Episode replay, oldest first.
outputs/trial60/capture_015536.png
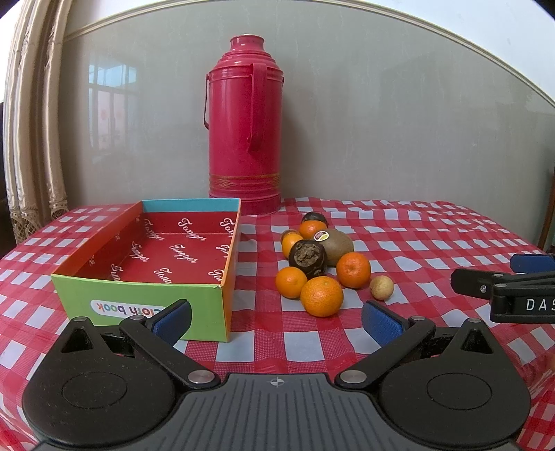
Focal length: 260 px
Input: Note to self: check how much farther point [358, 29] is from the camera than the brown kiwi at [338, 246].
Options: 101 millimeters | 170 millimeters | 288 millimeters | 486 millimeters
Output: 170 millimeters
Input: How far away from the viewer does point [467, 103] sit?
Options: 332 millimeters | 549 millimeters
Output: 549 millimeters
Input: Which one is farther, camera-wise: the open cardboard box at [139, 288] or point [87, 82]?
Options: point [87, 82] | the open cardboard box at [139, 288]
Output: point [87, 82]
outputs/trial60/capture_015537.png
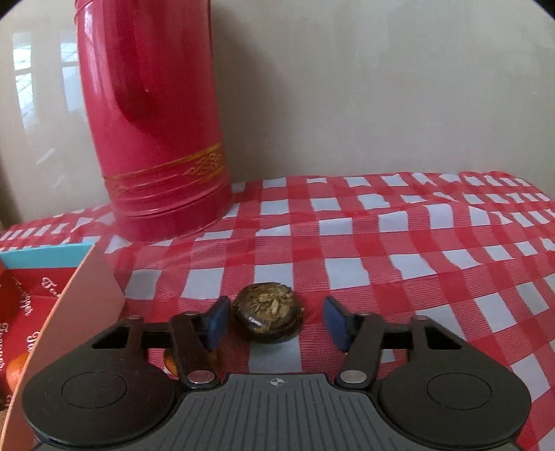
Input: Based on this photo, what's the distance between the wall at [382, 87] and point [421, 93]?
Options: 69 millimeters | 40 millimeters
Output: 69 millimeters
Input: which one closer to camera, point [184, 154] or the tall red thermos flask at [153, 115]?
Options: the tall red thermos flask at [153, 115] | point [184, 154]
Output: the tall red thermos flask at [153, 115]
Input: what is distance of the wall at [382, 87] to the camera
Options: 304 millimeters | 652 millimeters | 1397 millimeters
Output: 304 millimeters
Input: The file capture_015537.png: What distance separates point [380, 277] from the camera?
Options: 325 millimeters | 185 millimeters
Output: 185 millimeters
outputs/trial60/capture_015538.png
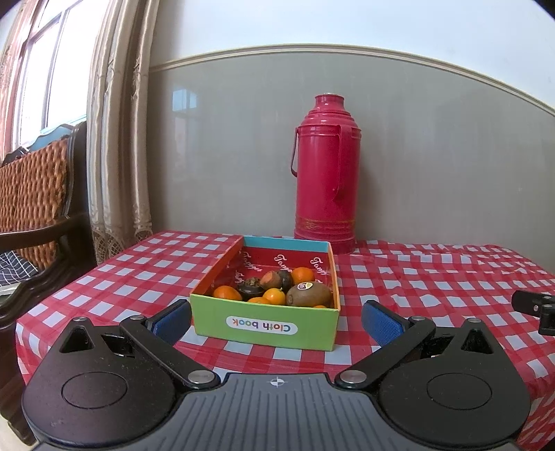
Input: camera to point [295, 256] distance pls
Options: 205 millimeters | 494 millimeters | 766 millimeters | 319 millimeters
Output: 494 millimeters
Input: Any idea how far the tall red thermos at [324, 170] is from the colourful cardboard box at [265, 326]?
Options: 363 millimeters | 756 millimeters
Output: 363 millimeters
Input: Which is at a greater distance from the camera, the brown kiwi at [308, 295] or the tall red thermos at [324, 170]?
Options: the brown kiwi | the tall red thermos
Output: the tall red thermos
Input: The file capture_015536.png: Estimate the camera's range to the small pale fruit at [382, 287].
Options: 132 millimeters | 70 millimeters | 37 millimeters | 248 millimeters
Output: 248 millimeters
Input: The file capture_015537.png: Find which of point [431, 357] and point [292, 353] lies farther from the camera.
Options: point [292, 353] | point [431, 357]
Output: point [292, 353]
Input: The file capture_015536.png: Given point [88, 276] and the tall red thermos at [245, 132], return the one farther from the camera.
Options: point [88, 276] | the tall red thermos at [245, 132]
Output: the tall red thermos at [245, 132]
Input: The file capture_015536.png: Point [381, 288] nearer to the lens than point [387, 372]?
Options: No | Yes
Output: No
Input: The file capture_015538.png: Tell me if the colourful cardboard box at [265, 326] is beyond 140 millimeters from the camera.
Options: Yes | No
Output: Yes
